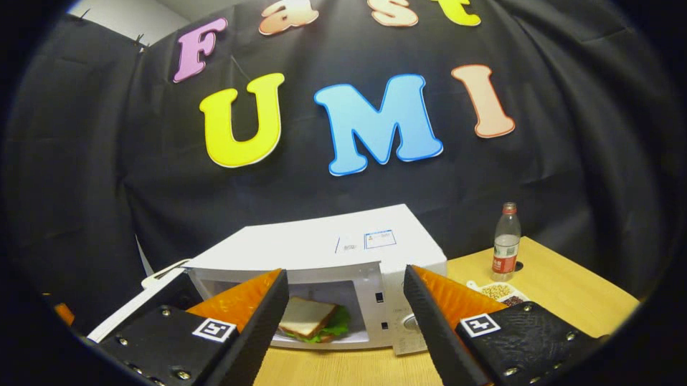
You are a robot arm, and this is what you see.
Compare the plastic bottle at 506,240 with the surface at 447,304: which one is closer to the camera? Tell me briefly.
The surface at 447,304 is closer.
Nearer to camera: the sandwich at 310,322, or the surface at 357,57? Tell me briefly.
the sandwich at 310,322
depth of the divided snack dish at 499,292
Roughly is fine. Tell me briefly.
Approximately 357 millimetres.
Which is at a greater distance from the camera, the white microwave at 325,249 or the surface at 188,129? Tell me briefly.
The surface at 188,129 is more distant.
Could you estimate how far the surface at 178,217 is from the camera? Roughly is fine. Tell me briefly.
It's 686 millimetres away.
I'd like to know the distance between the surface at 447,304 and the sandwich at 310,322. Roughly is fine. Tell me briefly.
Roughly 333 millimetres.
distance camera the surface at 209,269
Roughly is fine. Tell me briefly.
281 millimetres.
